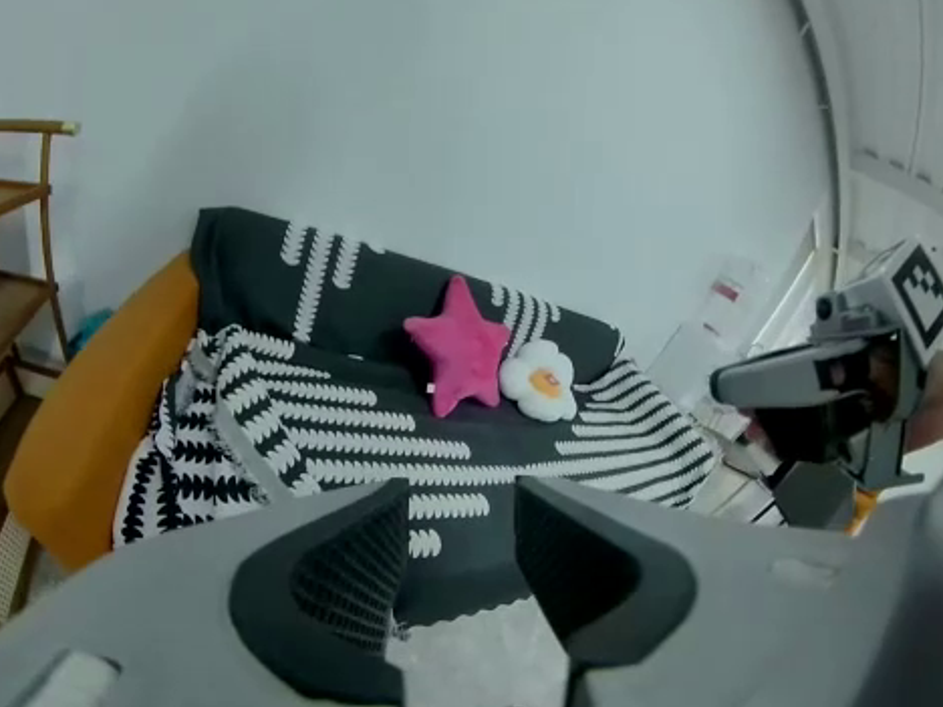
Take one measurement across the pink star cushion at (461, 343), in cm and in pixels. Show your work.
Real span ≈ 30.2 cm
Edge pixels: (445, 299), (482, 401)
Span in the image = sqrt((482 - 445)^2 + (401 - 299)^2) = 109 px
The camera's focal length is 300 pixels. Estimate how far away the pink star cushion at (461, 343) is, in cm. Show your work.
Distance from the camera = focal length * real span / span in the image = 300 * 30.2 / 109 = 83.1 cm
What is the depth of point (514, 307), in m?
1.009
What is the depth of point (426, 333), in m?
0.741
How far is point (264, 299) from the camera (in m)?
0.643
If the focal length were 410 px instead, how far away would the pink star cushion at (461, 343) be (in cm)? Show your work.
Distance from the camera = focal length * real span / span in the image = 410 * 30.2 / 109 = 113.6 cm
